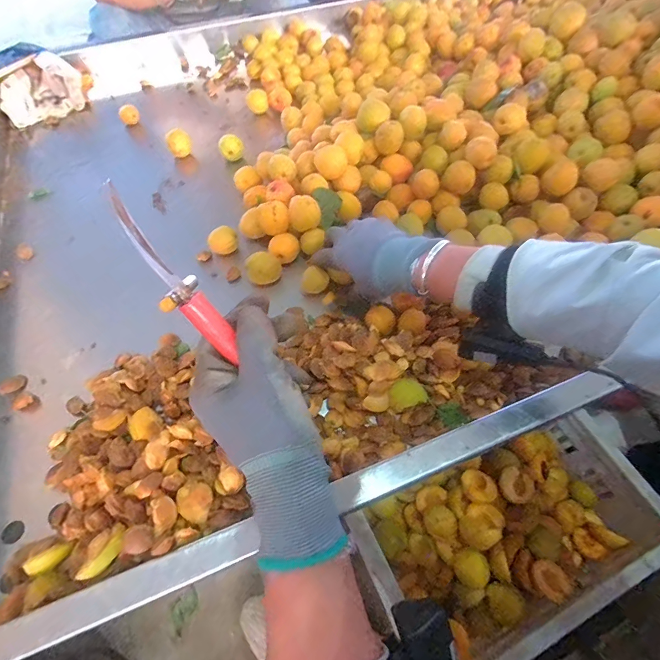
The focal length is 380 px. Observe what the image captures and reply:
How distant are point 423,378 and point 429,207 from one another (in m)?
0.279

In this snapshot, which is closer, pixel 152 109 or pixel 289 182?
pixel 289 182

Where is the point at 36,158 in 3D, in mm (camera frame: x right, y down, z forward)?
(-524, -306, 671)

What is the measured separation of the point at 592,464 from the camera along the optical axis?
54.8cm

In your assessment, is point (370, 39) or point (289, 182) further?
point (370, 39)

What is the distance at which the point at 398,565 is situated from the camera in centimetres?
49.0

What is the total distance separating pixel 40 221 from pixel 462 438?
67.3 cm

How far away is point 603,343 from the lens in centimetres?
26.1

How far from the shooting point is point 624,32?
1.942 feet

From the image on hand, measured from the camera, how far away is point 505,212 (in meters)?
0.554

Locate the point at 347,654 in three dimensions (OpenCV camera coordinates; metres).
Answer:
(0.010, 0.175, 0.202)

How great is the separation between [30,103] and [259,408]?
0.858 metres

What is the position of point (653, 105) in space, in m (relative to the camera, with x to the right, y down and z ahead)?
(0.440, -0.305, 0.512)

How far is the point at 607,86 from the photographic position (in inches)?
22.29

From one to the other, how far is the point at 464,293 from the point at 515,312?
4.6cm

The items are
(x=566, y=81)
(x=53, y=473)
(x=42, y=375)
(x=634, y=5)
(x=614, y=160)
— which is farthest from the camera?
(x=634, y=5)

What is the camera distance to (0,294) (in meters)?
0.498

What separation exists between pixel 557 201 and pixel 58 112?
89.6 cm

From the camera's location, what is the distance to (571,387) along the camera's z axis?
359 millimetres

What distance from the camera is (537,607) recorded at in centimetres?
43.5

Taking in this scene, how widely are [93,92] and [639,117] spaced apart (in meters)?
1.001

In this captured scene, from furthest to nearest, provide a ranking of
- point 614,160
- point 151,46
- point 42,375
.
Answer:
point 151,46 → point 614,160 → point 42,375

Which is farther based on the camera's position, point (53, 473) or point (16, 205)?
point (16, 205)
